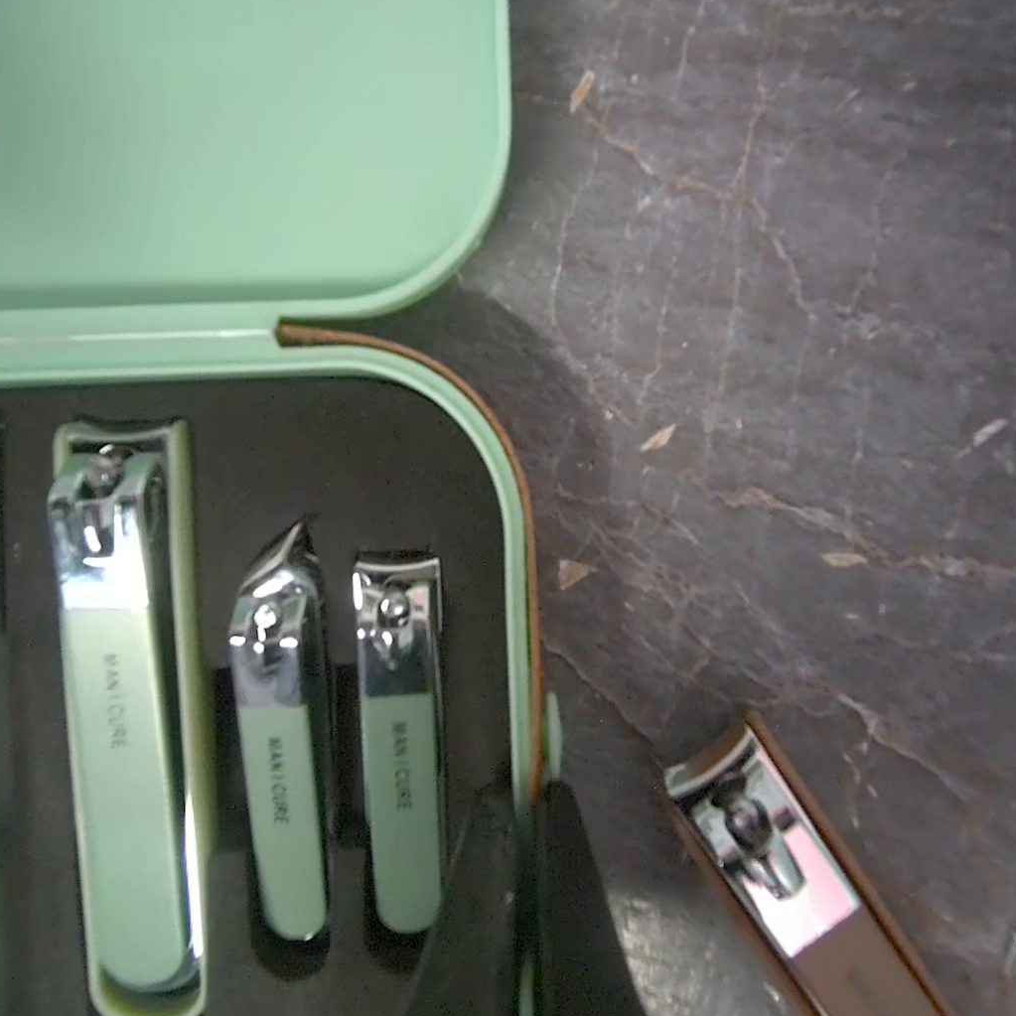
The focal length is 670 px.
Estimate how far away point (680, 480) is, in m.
0.108
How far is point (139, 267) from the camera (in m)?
0.099
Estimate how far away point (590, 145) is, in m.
0.109
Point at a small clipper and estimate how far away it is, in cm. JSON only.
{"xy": [395, 584], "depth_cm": 9.5}
